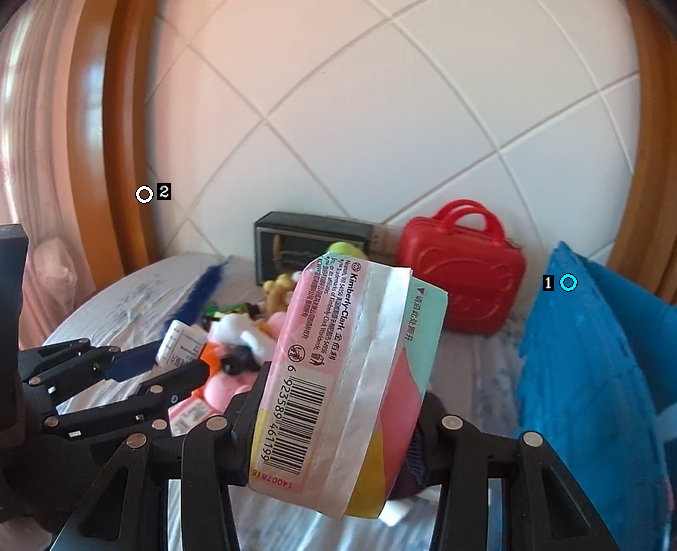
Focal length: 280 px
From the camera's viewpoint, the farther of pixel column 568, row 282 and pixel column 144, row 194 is pixel column 144, row 194.
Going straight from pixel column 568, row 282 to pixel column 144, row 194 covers 111 cm.
